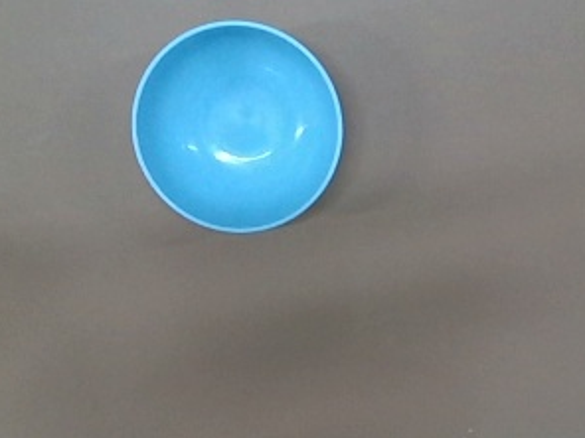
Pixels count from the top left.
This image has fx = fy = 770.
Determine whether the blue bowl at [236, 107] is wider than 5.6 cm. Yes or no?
Yes
